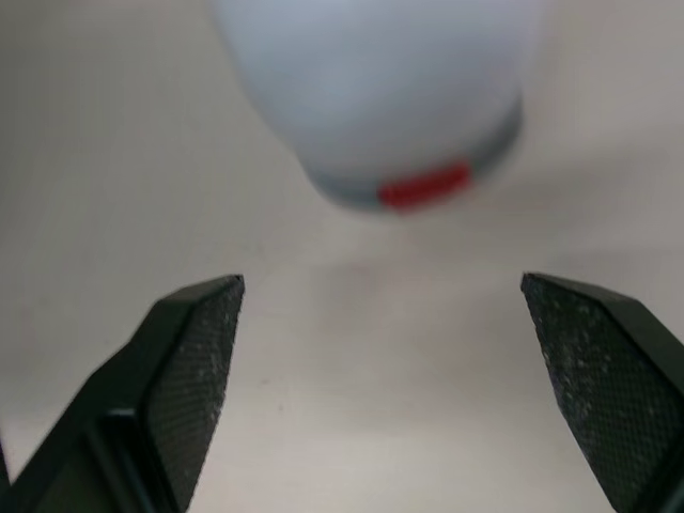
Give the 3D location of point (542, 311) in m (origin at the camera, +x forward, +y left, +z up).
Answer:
(0.092, -0.044, -0.012)

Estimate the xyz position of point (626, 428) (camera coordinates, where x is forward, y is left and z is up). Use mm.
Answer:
(65, -44, -27)

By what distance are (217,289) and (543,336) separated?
0.07 meters

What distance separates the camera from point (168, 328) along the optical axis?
0.07 metres

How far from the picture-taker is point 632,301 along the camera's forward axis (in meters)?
0.07

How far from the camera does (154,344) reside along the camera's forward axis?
0.206ft

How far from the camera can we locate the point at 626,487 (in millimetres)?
65

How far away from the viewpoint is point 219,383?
0.270 ft

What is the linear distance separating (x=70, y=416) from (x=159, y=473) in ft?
0.05

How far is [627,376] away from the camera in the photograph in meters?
0.06

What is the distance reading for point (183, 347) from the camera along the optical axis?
6.5 centimetres

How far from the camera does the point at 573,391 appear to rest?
0.08m

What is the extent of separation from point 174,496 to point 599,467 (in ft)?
0.23

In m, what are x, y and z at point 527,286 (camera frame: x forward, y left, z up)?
(0.099, -0.044, -0.007)

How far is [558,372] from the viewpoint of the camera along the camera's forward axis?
8.5 centimetres
